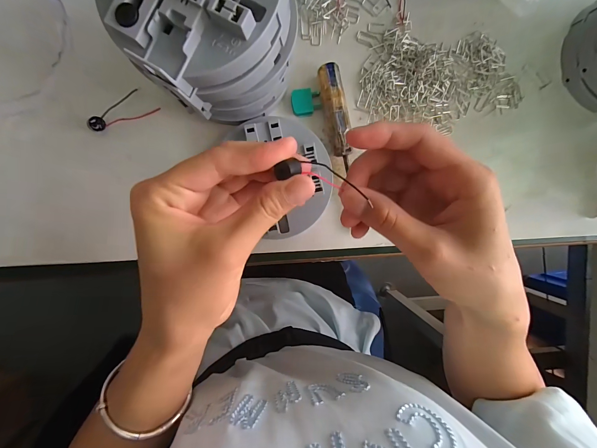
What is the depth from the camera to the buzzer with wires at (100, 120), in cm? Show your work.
Edges: (87, 125), (160, 109)
True size across the line of sight ≈ 6.3 cm
Size in pixels = sqrt((160 - 87)^2 + (125 - 109)^2) = 75 px
Focal length ≈ 280 px
Depth = focal length * true size / size in pixels = 280 * 6.3 / 75 = 23.5 cm
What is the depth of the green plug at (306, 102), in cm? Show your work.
Edges: (291, 103), (321, 103)
True size across the line of sight ≈ 2.7 cm
Size in pixels = 321 - 291 = 30 px
Depth = focal length * true size / size in pixels = 280 * 2.7 / 30 = 25.2 cm
